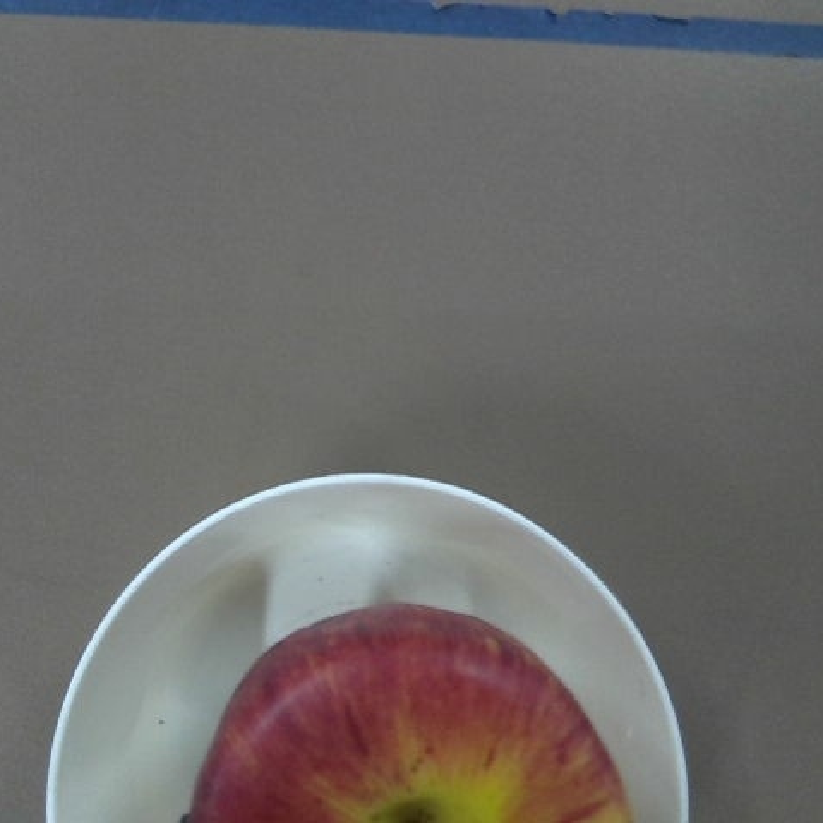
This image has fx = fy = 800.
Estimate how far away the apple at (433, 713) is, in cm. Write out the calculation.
True size ≈ 7.2 cm
Edge pixels: (223, 713), (583, 713)
Size in the image = 583 − 223 = 360 px
Depth = focal length × true size ÷ size in the image = 800 × 7.2 ÷ 360 = 16.0 cm
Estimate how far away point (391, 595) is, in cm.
18.8
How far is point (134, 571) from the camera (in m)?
0.198
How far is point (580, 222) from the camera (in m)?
0.208
